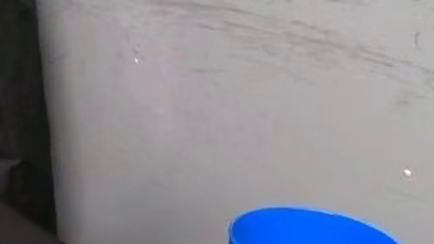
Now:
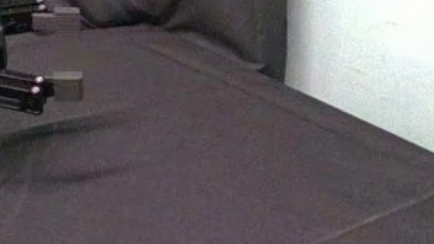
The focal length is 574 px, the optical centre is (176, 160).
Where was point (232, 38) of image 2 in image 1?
out of view
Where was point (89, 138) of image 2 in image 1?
out of view
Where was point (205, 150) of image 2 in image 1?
out of view
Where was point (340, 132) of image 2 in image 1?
out of view
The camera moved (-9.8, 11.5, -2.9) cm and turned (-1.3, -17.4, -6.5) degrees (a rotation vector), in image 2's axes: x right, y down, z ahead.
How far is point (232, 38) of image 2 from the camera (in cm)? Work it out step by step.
In image 1: out of view, so can't triangulate
Depth ≈ 83.8 cm
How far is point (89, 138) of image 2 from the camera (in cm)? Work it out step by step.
In image 1: out of view, so can't triangulate
Depth ≈ 50.6 cm
